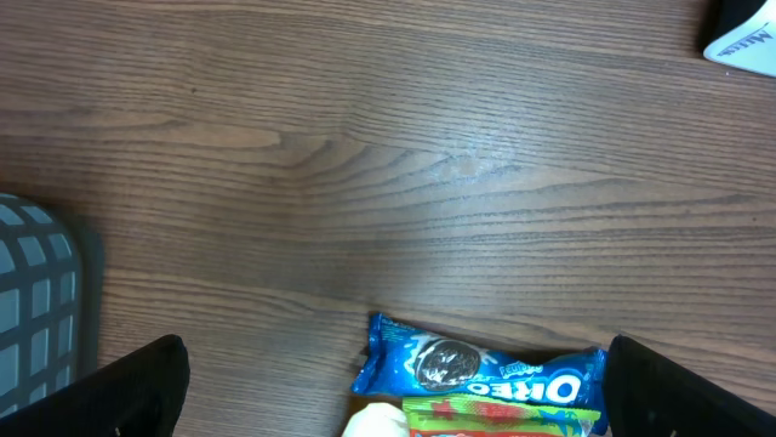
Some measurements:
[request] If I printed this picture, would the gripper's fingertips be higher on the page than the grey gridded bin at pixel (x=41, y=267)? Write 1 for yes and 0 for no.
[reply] 0
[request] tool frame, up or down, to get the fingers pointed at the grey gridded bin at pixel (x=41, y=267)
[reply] down
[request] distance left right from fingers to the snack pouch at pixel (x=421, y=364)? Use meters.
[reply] right 0.023 m
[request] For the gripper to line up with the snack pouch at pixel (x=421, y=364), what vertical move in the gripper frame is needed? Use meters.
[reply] down 0.144 m
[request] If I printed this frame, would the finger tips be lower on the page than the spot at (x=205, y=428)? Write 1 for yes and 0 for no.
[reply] 0
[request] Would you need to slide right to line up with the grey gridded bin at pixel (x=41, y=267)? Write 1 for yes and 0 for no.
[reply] 0
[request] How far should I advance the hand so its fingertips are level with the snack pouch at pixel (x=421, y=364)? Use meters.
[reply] approximately 0.135 m
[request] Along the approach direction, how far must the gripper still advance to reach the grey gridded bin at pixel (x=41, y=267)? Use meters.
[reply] approximately 0.127 m
